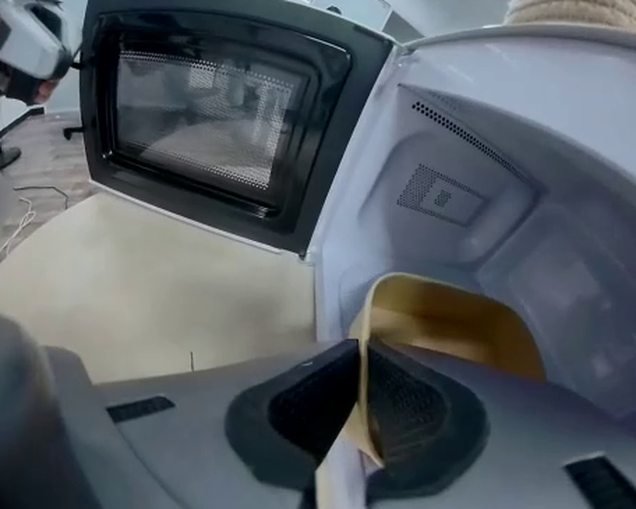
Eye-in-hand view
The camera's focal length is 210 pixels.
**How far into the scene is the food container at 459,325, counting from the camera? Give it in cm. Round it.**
15

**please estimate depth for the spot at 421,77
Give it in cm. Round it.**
9

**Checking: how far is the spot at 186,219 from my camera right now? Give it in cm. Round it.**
26

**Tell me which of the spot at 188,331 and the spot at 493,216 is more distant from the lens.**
spot at 493,216

